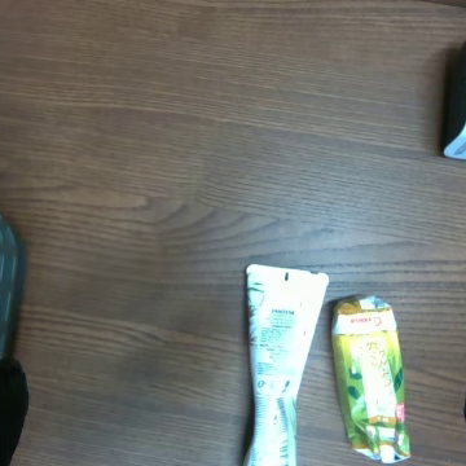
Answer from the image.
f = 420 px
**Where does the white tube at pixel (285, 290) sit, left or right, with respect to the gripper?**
Right for the white tube at pixel (285, 290).

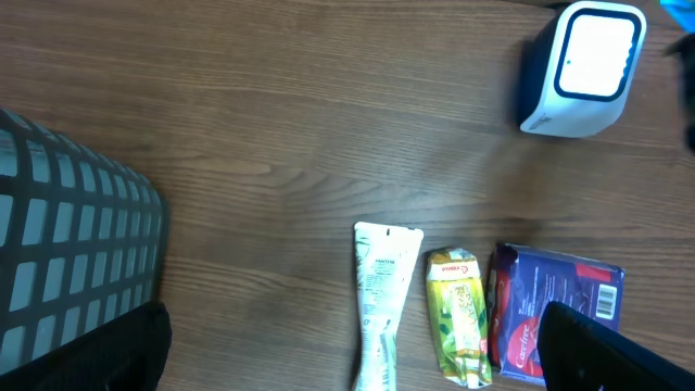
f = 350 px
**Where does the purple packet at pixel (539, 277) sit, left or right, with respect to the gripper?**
Right for the purple packet at pixel (539, 277).

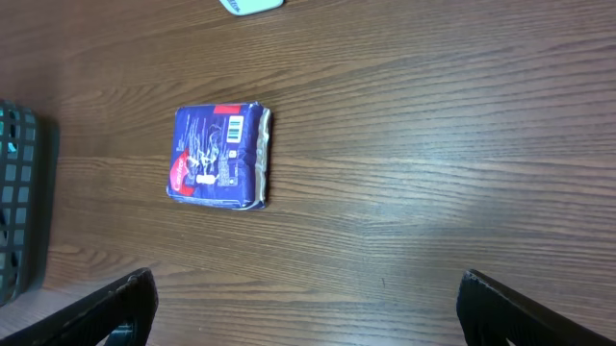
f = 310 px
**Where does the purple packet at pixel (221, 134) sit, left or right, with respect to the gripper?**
Left for the purple packet at pixel (221, 134).

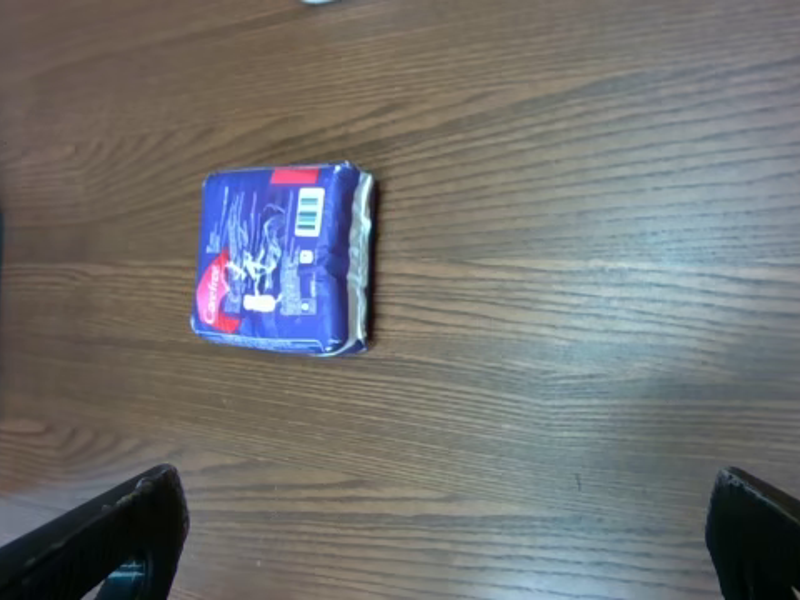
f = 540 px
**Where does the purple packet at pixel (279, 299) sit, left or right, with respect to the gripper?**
Left for the purple packet at pixel (279, 299).

